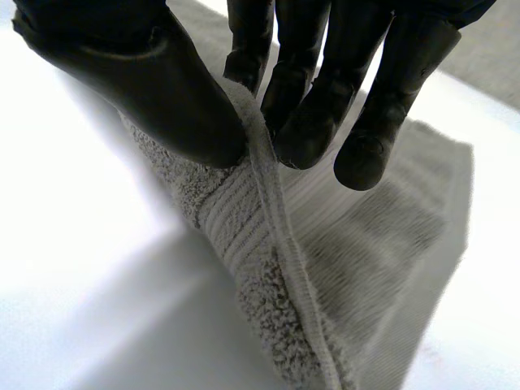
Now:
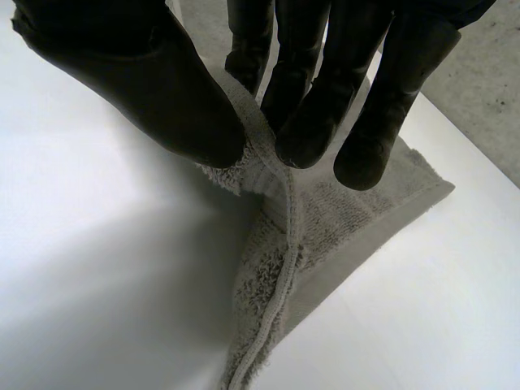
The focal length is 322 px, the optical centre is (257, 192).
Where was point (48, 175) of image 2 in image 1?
[97, 127]
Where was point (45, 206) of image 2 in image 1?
[105, 147]
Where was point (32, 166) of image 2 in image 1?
[83, 124]
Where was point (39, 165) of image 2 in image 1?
[88, 122]
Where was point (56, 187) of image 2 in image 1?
[107, 134]
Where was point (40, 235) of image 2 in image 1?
[110, 165]
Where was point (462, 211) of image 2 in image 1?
[427, 113]
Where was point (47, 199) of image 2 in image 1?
[104, 142]
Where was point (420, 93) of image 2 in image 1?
hidden
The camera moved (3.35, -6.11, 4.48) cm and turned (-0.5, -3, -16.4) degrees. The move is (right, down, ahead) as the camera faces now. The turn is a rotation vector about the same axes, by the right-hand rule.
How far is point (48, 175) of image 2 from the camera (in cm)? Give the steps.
Same point in image 1: (97, 127)
Lens distortion: small
Corrected for the turn = (97, 127) rotated by (0.5, 3, 16.4) degrees = (141, 86)
Disparity in x = 141 - 48 = 93 px
Pixels from centre = 141 - 257 = -116 px
Depth = (focal length * move right - pixels from centre * move ahead) / disparity = (322 * 3.35 - (-116) * 4.48) / 93 = (1078.7 - (-519.68)) / 93 = 1598.38 / 93 = 17.2 cm
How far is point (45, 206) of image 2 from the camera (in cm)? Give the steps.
Same point in image 1: (105, 147)
Lens distortion: small
Corrected for the turn = (105, 147) rotated by (0.5, 3, 16.4) degrees = (143, 107)
Disparity in y = 107 - 206 = -99 px
Pixels from centre = 107 - 192 = -85 px
Depth = (focal length * move down - pixels from centre * move ahead) / disparity = (322 * (-6.11) - (-85) * 4.48) / (-99) = (-1967.42 - (-380.8)) / (-99) = -1586.62 / (-99) = 16.0 cm
